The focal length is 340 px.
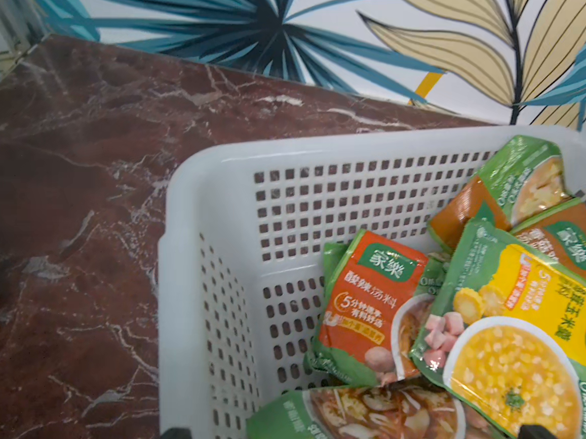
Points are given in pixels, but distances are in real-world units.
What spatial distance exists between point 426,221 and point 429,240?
0.021 metres

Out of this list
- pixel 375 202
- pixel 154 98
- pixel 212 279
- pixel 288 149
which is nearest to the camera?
pixel 212 279

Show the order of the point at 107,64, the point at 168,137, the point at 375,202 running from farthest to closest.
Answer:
the point at 107,64
the point at 168,137
the point at 375,202

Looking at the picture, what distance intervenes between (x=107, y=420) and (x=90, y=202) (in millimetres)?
178

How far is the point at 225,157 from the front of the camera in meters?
0.229

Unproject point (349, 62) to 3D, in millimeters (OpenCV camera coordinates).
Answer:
(80, -196, 467)

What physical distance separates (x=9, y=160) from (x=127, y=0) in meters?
0.231

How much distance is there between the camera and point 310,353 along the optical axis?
233 millimetres

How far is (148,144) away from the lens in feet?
1.262

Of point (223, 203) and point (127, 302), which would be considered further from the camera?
point (127, 302)

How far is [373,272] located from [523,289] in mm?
113

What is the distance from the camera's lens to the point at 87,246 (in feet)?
1.019

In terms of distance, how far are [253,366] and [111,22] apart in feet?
1.506

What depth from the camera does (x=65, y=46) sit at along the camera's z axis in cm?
47.2

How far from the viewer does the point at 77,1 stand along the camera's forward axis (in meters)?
0.484

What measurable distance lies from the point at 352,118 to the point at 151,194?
243mm

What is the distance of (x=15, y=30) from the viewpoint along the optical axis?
0.496 metres

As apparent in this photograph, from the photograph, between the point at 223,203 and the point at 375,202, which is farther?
the point at 375,202

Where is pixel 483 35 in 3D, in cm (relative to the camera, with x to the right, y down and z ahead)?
(24.1, -21.8, 40.9)

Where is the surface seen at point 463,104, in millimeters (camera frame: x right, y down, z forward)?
(252, -158, 476)

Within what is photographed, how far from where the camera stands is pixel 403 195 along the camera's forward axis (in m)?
0.275

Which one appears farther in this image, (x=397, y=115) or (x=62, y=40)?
(x=62, y=40)

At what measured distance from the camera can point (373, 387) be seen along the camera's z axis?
0.219 meters
